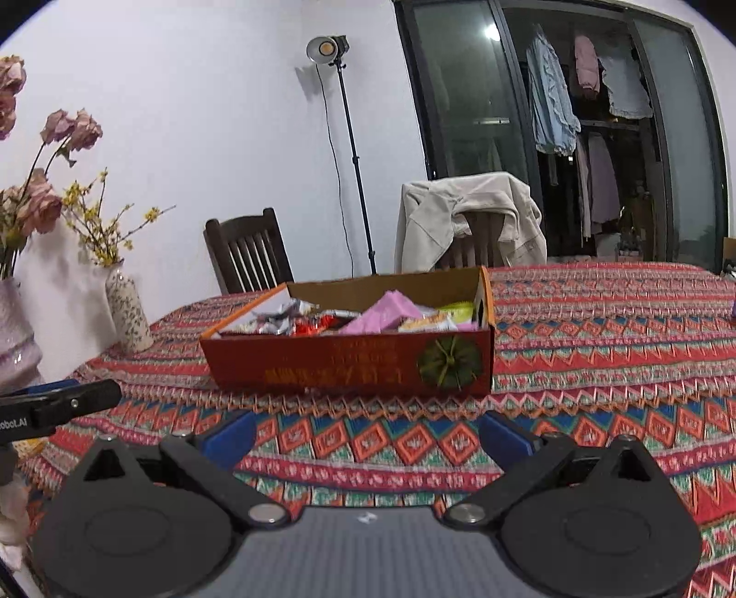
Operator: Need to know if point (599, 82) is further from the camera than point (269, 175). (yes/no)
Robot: yes
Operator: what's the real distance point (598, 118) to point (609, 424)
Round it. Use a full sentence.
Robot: From point (598, 118) to point (609, 424) it is 332 cm.
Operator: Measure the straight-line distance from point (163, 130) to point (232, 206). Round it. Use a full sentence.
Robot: distance from point (163, 130) to point (232, 206) is roughly 39 cm
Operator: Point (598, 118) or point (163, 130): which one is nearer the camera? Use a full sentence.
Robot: Between point (163, 130) and point (598, 118), the nearer to the camera turns out to be point (163, 130).
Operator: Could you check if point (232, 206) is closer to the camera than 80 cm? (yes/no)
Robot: no
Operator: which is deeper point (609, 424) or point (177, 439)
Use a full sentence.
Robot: Of point (609, 424) and point (177, 439), the more remote from the camera is point (609, 424).
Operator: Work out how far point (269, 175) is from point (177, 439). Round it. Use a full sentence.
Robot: The direct distance between point (269, 175) and point (177, 439) works out to 144 cm.
